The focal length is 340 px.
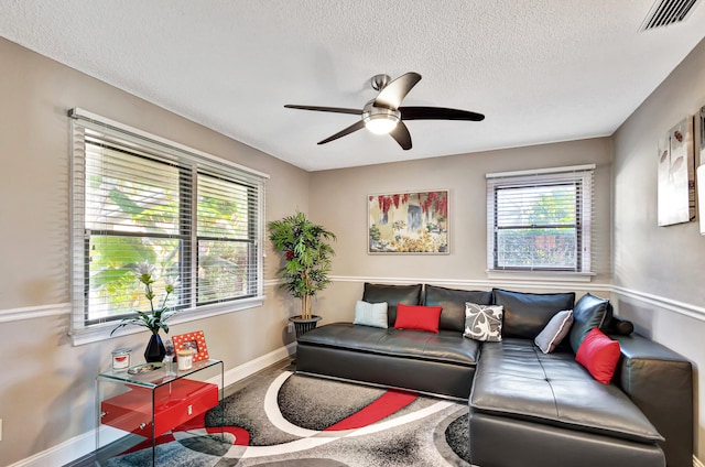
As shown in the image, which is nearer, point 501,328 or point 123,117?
point 123,117

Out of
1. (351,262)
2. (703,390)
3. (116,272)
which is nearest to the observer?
(703,390)

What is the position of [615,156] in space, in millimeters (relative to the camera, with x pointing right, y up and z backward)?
(2667, 777, -3451)

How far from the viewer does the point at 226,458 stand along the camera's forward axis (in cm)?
224

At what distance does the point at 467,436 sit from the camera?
2469 millimetres

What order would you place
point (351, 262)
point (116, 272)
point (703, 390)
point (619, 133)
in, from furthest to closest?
point (351, 262)
point (619, 133)
point (116, 272)
point (703, 390)

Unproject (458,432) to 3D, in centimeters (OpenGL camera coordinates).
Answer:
(79, -148, -254)

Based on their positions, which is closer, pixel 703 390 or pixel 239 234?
pixel 703 390

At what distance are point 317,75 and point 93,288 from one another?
2.12m

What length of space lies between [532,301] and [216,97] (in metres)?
3.53

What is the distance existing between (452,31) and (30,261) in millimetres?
2795

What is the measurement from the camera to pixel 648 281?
270 centimetres

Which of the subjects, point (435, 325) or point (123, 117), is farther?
point (435, 325)

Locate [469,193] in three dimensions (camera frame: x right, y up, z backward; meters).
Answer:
(1.43, 0.49, -4.15)

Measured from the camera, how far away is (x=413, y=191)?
4422mm

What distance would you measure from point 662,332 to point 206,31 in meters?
3.57

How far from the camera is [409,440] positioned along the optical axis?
2439 mm

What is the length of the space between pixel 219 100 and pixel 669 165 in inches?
130

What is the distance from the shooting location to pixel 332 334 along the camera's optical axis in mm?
3697

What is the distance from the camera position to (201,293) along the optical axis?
10.4 ft

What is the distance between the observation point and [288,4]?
5.49ft

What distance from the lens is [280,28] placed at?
185 cm

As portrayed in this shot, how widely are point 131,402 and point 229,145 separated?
2.43 meters
